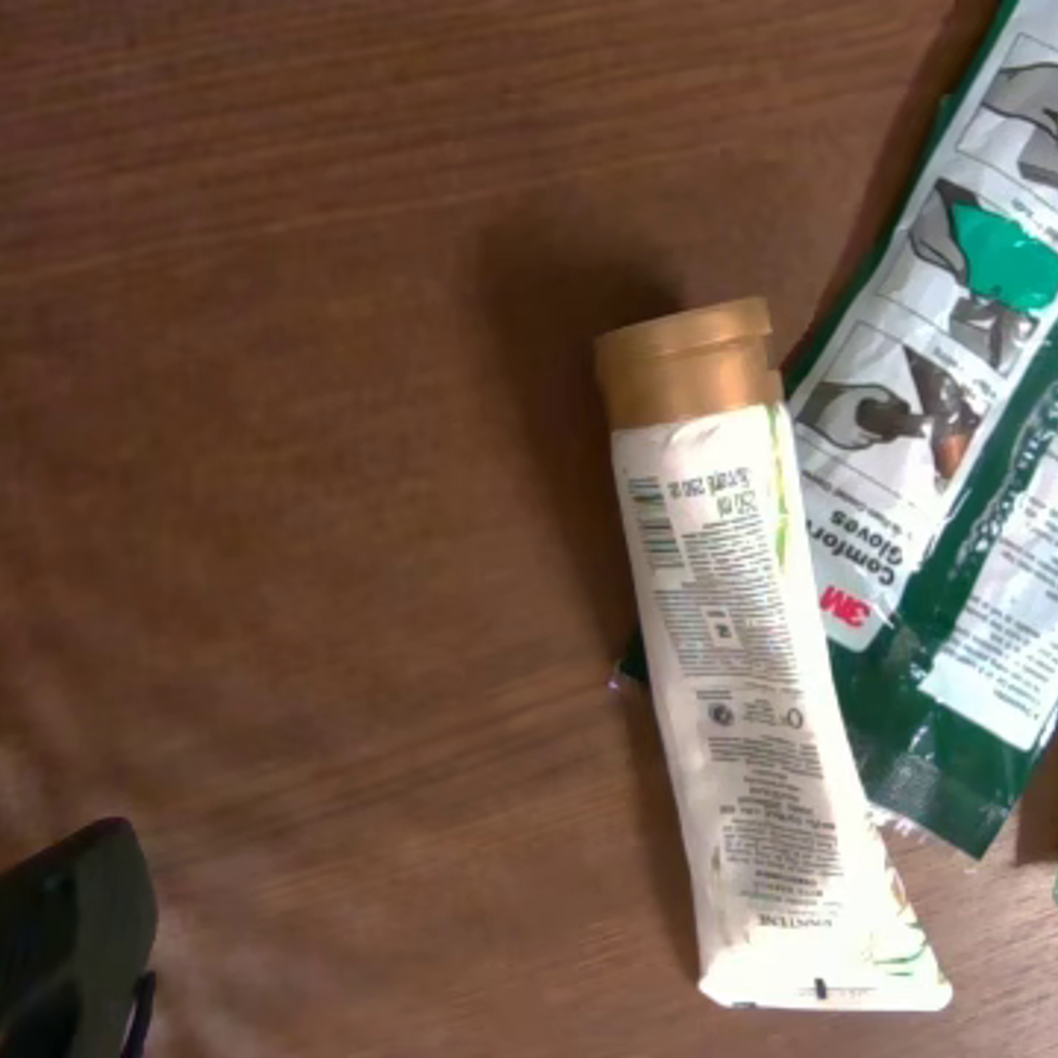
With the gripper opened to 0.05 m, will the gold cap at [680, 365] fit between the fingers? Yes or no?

yes

